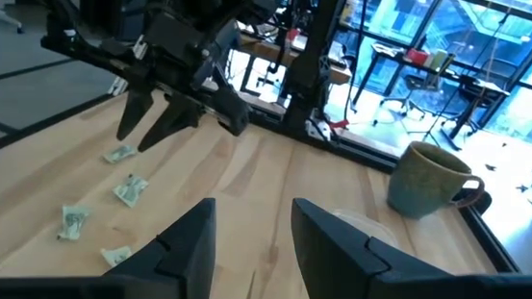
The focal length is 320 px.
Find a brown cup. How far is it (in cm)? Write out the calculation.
Position in the image: (430, 176)
Endpoints: (417, 218), (453, 155)
Size in pixels = √((453 - 417)² + (218 - 155)²) = 73 px
True size ≈ 12.2 cm
Depth = focal length · true size / size in pixels = 320 · 12.2 / 73 = 53.5 cm
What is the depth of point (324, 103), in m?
0.651
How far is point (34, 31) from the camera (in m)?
3.456
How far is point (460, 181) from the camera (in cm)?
47.9
